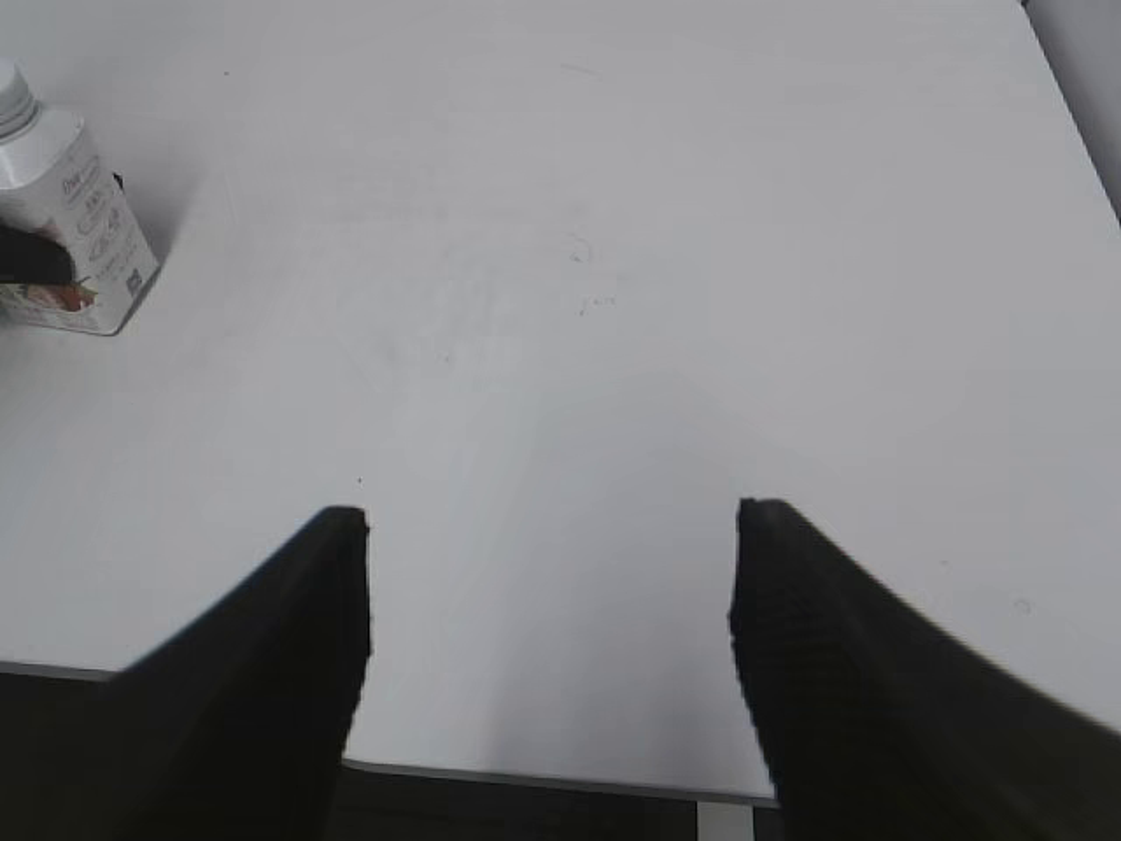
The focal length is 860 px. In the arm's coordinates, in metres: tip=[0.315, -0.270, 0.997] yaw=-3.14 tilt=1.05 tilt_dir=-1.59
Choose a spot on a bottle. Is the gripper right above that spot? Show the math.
Bottle: pixel (70, 218)
Where the gripper would land: (518, 836)
Error right in the picture ~ -0.198 m
Error up in the picture ~ 0.231 m
Picture right, in the arm's axes = (cos(yaw), sin(yaw)) = (cos(-3.14), sin(-3.14)) = (-1.000, -0.002)
Picture up, in the arm's axes = (-sin(yaw), cos(yaw)) = (0.002, -1.000)
Move = error right * picture right + error up * picture up = -0.198 * (-1.000, -0.002) + 0.231 * (0.002, -1.000) = (0.198, -0.231) m
New position = tip + move = (0.315, -0.270) + (0.198, -0.231) = (0.513, -0.501) m
Length of the move = sqrt(0.198**2 + (-0.231)**2) = 0.304 m
Lined up (within 0.02 m)? 0.304 >= 0.02, so no
